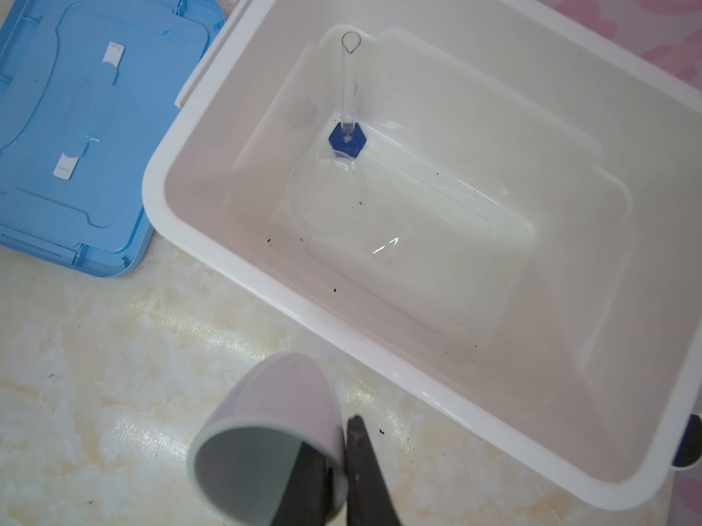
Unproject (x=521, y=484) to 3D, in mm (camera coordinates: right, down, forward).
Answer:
(180, 222, 331)

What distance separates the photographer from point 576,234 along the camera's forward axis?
300mm

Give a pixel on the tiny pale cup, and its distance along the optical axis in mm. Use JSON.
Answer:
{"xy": [277, 393], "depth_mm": 85}

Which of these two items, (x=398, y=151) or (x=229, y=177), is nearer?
(x=229, y=177)

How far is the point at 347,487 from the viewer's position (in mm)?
76

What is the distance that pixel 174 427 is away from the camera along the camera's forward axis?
307 millimetres

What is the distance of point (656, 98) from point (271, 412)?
0.920 feet

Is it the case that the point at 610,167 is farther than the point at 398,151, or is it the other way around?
the point at 398,151

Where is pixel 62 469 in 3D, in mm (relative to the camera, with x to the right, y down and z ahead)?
(-302, 202, 293)

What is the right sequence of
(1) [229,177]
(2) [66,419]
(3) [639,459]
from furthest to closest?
(2) [66,419] > (1) [229,177] > (3) [639,459]

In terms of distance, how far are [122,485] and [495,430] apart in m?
0.367

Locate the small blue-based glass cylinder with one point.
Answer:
(347, 134)

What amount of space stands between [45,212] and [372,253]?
0.370 m

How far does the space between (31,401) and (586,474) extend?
0.485m

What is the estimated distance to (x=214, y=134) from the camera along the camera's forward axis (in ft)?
0.612

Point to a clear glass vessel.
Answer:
(326, 200)

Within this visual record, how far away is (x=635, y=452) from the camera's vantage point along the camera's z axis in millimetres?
172

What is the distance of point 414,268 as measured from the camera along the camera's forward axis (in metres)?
0.345

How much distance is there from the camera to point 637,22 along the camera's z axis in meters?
0.309

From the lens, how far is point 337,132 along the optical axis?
0.351 metres
